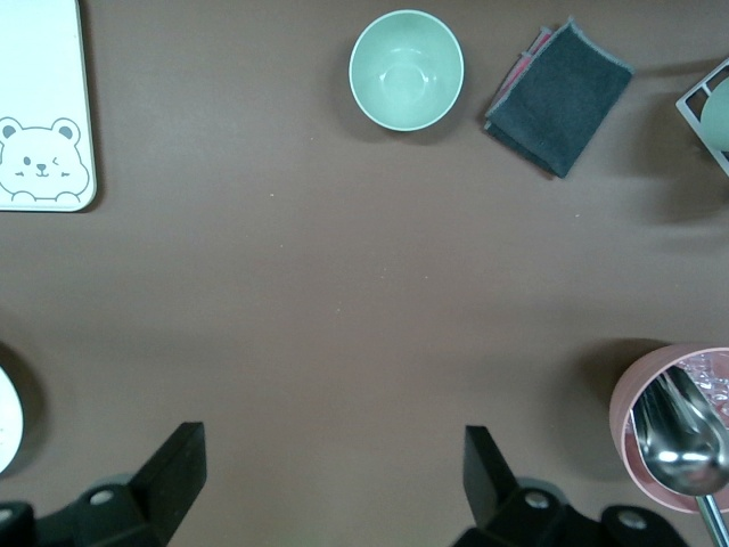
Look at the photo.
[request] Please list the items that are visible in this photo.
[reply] The items in view are a green bowl, folded cloths, a white board with a bear drawing, a pink container holding a metal spoon, a partly visible rack with a green item, a white round object and two black gripper fingers.
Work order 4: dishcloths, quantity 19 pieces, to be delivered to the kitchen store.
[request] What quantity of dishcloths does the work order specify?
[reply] 19 pieces
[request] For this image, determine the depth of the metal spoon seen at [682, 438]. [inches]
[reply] Roughly 19.9 in
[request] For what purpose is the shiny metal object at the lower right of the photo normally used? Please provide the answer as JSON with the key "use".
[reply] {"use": "stirring, scooping or serving food"}
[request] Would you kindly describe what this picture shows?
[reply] The picture shows a view from above of a greyish-brown surface with kitchen items arranged around its edges and a black gripper reaching in from the bottom.
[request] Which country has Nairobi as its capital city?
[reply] Kenya
